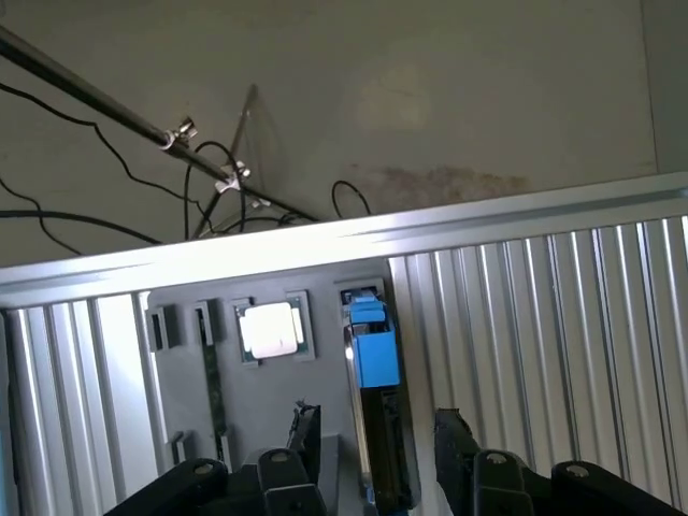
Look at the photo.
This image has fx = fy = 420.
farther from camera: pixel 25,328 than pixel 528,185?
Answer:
No.
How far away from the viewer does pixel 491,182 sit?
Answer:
About 4.0 feet.
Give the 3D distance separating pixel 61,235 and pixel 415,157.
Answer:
About 3.5 feet.
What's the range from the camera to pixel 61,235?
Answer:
About 4.1 feet.
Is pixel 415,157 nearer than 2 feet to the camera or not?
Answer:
No.
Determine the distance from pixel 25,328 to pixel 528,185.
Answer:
About 4.0 feet.
